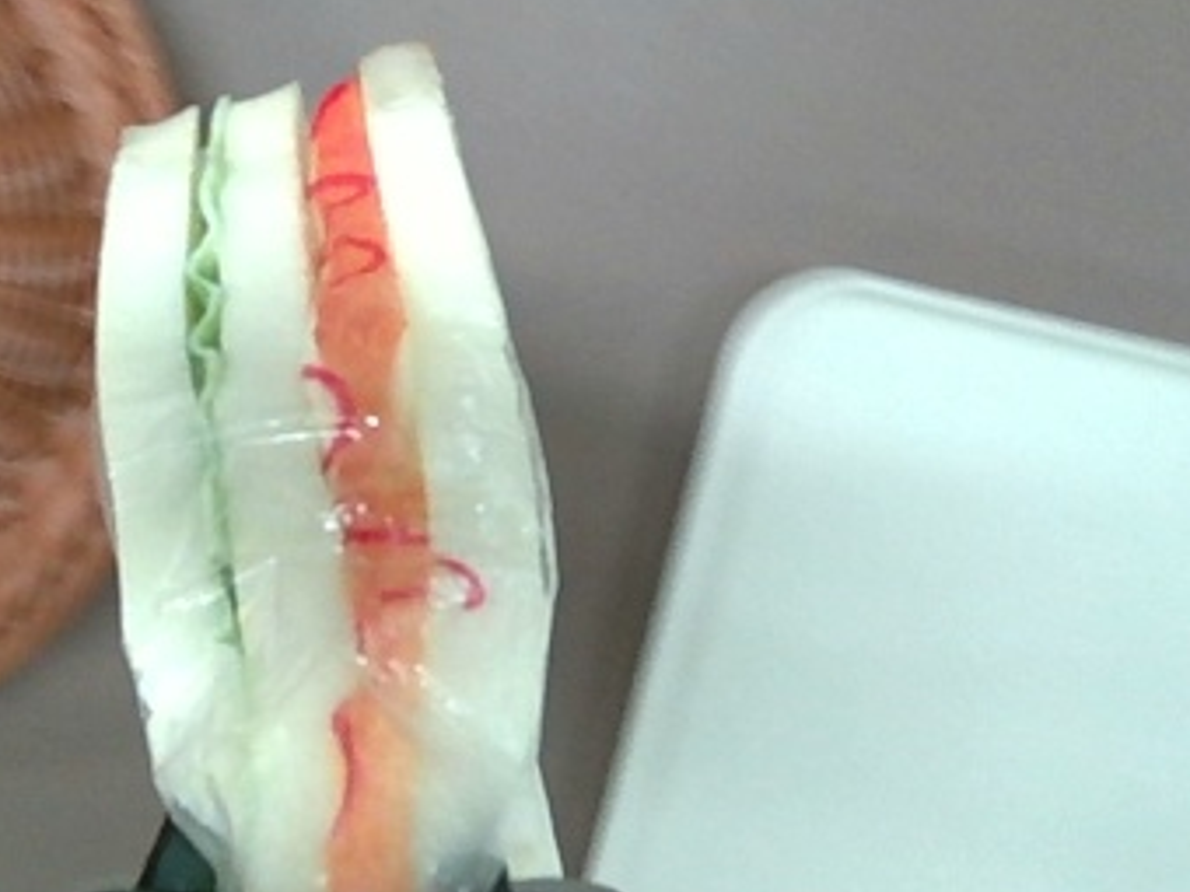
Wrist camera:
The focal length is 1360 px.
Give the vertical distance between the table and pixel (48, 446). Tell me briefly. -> It's 2 cm up.
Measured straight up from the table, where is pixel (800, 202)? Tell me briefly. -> It's 0 cm up.
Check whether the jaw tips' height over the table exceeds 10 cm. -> Yes.
